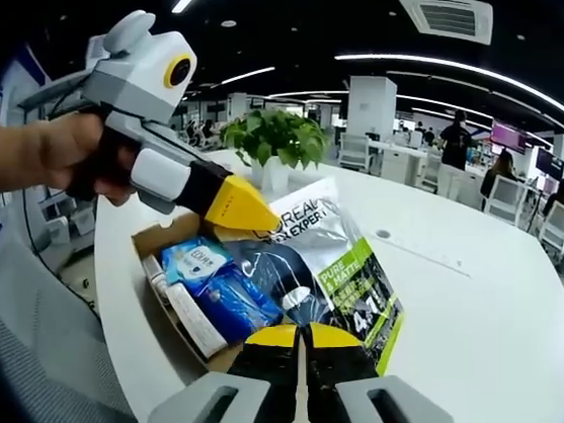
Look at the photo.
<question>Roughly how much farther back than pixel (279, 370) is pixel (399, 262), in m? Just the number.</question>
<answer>0.324</answer>
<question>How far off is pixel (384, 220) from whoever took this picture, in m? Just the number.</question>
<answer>0.566</answer>
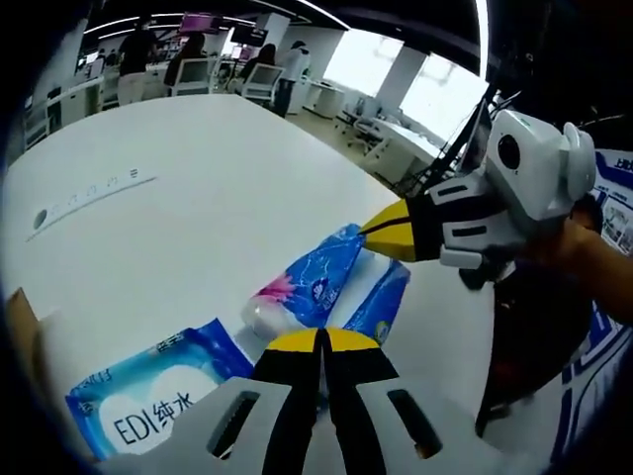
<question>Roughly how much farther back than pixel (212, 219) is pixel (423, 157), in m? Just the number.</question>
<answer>1.315</answer>
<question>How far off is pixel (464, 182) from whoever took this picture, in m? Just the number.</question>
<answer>0.140</answer>
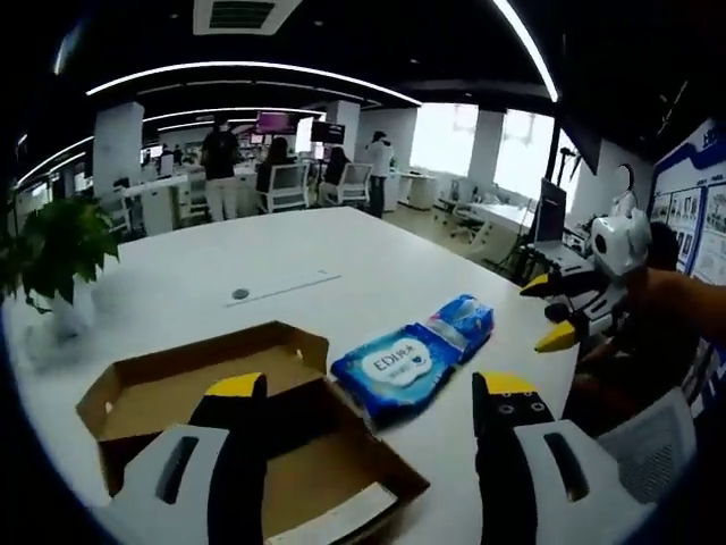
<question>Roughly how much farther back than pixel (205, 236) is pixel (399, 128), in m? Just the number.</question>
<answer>4.734</answer>
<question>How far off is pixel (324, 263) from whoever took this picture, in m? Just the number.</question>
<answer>0.635</answer>
